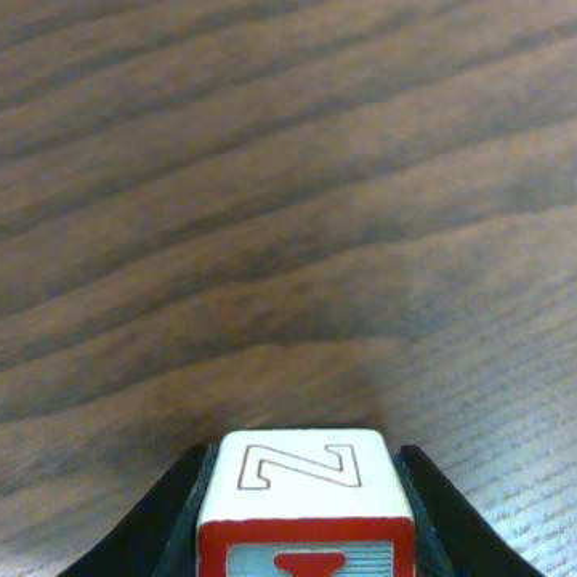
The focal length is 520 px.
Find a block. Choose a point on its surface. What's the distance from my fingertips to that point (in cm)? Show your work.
Where the fingertips would meet: at (296, 473), depth ≈ 9.5 cm
Block: at (306, 512), depth ≈ 7.2 cm
Ahead = object depth - fingertip depth = 7.2 - 9.5 = -2.3 cm
Right of the fingertips ≈ 0.2 cm
Down from the fingertips ≈ -0.3 cm
Distance = sqrt(ahead^2 + right^2 + down^2) = sqrt((-2.3)^2 + 0.2^2 + (-0.3)^2) = 2.3 cm
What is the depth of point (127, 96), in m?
0.09
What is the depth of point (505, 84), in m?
0.10
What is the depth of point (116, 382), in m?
0.10
